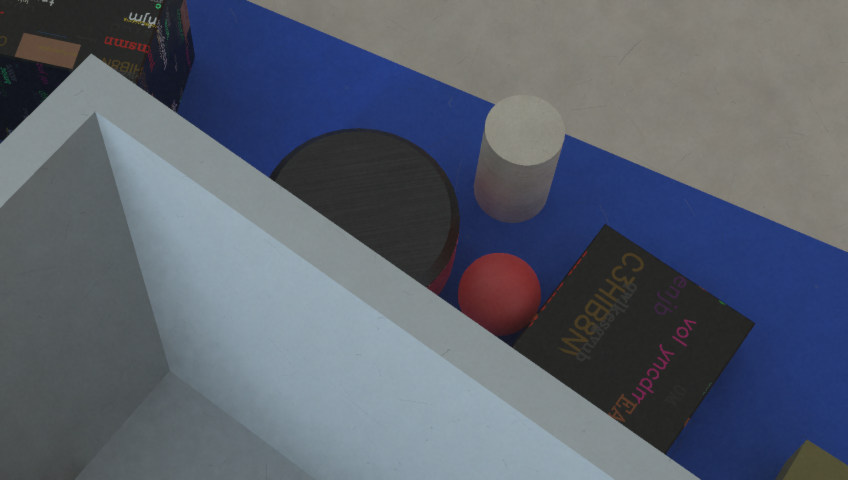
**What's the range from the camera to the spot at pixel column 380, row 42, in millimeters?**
about 1638mm

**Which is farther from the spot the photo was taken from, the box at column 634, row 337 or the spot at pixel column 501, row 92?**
the spot at pixel column 501, row 92

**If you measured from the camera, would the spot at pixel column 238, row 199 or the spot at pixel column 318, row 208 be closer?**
the spot at pixel column 238, row 199

